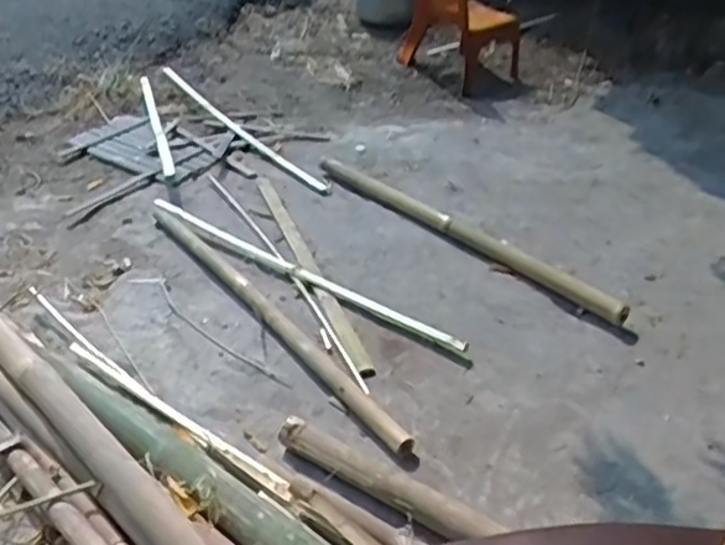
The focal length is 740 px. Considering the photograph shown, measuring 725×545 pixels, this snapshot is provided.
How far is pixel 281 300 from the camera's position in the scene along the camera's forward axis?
60.12 inches

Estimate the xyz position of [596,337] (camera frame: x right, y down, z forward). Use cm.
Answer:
(48.1, 13.3, 151.5)

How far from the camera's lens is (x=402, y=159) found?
2324 mm

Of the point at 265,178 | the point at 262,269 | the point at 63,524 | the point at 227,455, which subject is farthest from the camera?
the point at 265,178

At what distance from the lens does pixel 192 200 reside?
2046 mm

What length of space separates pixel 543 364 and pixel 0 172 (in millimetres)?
1711

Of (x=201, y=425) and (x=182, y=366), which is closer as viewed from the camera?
(x=201, y=425)

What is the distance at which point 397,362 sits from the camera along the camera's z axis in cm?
137.1

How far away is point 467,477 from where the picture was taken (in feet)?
3.700

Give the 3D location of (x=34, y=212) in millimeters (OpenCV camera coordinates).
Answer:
(-884, -162, 1989)

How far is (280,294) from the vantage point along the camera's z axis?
5.055 ft

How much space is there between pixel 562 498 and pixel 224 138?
1699mm

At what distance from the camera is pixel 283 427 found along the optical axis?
115.4 centimetres

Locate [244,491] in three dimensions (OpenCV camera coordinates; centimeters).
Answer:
(-16.0, 29.5, 99.7)

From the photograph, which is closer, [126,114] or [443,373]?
[443,373]

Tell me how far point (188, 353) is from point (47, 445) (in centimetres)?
32.7

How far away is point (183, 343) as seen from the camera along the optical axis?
1.399 metres

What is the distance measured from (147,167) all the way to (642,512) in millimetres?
1650

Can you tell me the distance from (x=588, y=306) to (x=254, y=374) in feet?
2.403

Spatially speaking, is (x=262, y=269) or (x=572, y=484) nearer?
(x=572, y=484)

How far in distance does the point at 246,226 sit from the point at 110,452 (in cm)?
91.3

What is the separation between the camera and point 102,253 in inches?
68.70

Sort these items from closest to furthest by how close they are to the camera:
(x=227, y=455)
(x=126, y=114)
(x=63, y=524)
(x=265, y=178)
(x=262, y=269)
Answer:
(x=63, y=524) → (x=227, y=455) → (x=262, y=269) → (x=265, y=178) → (x=126, y=114)
